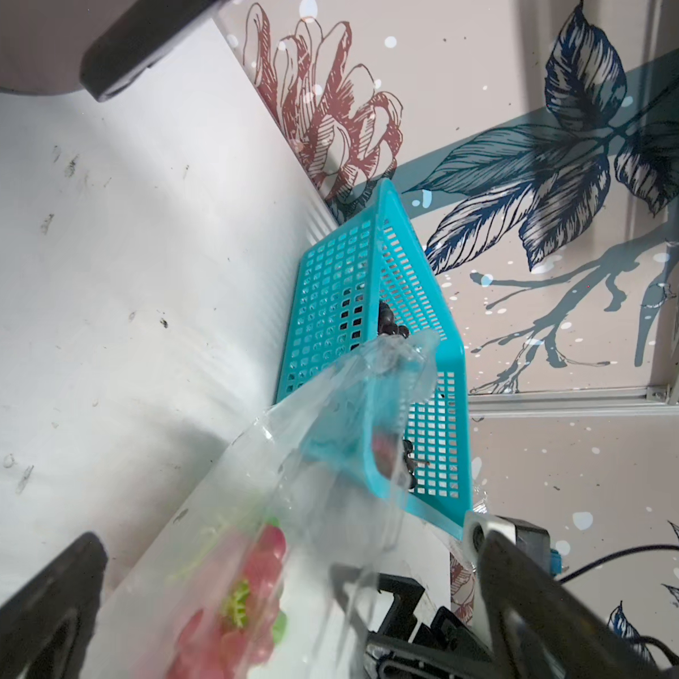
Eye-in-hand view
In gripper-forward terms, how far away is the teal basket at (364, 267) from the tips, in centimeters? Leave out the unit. 24.4
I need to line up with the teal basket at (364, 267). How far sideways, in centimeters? right by 6.3
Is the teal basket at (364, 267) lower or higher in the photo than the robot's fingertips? higher
